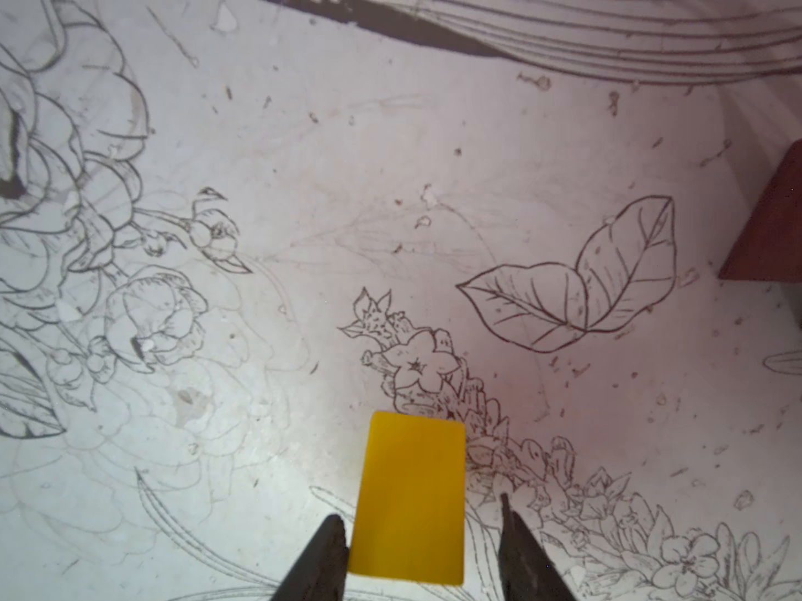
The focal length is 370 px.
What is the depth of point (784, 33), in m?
0.104
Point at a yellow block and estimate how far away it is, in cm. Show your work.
Position in the image: (407, 543)
Opposite edges: (359, 491), (464, 504)
Span in pixels = sqrt((464 - 359)**2 + (504 - 491)**2) = 106 px
Actual span ~ 2.7 cm
Distance = focal length * actual span / span in pixels = 370 * 2.7 / 106 = 9.4 cm
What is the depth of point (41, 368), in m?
0.115
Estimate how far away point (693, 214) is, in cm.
11.0
